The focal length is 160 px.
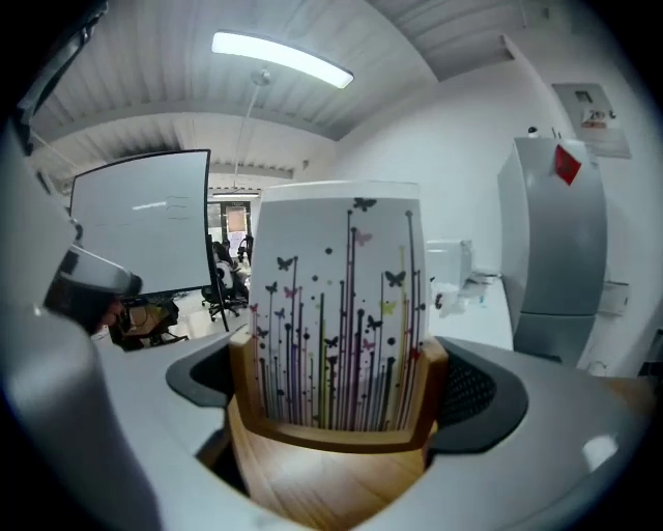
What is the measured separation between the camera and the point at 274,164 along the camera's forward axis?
326.7cm

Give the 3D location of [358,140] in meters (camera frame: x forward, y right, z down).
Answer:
(1.916, 0.367, -1.781)

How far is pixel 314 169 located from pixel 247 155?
152.7cm

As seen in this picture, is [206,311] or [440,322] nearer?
[440,322]

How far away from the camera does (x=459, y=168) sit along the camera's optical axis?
3.395 feet

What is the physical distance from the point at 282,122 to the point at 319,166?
46.47 inches

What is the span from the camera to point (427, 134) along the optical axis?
1178 mm

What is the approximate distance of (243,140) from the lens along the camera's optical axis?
89.04 inches

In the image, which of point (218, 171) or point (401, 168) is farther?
point (218, 171)

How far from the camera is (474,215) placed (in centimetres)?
101.6

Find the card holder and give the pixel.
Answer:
(333, 310)

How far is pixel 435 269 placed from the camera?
657mm

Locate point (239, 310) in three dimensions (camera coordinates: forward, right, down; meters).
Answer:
(2.610, -1.751, 0.883)

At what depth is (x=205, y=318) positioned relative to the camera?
2.04m

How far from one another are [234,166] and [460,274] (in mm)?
4447

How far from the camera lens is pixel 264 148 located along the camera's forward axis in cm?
262.5

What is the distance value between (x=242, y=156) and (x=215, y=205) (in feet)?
6.96

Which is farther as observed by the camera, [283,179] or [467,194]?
[283,179]
